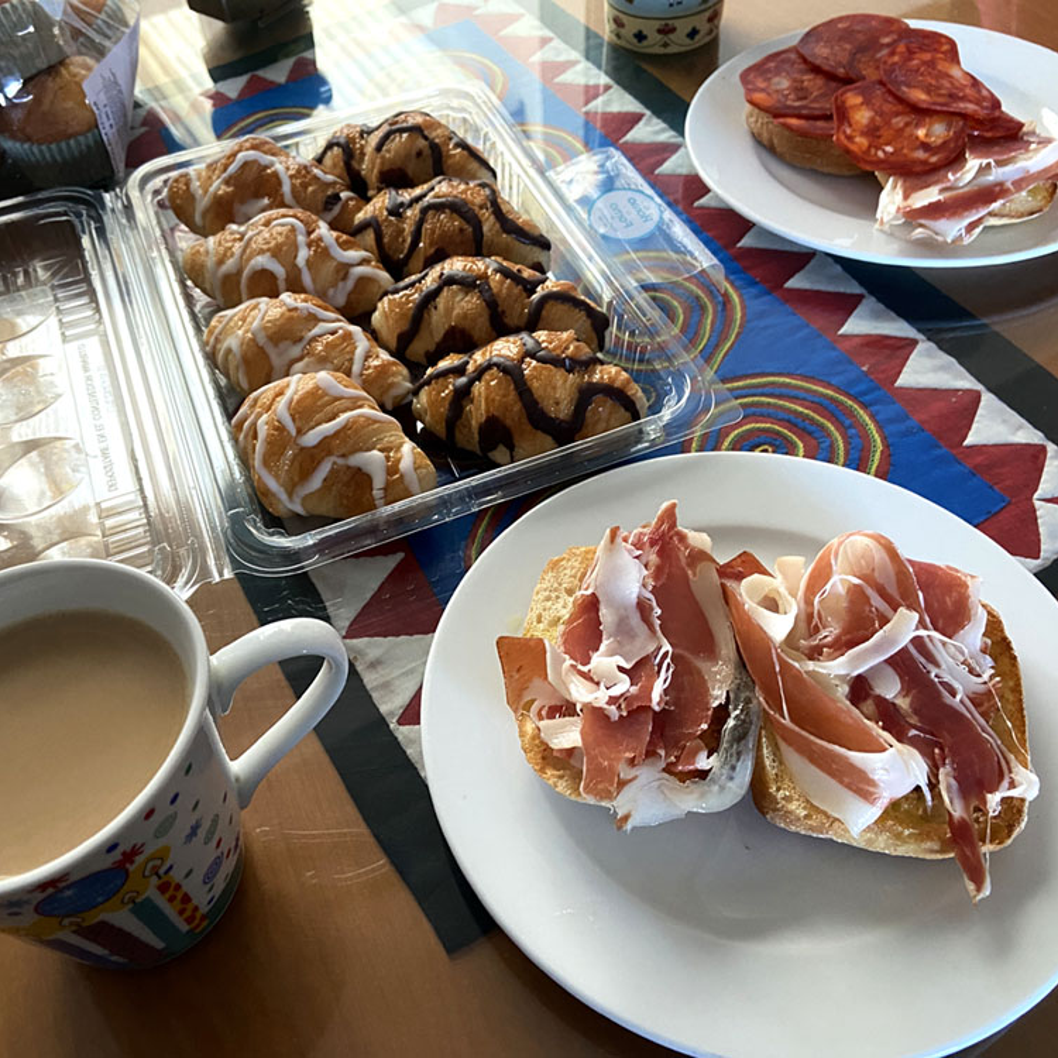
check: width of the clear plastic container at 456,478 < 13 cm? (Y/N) N.
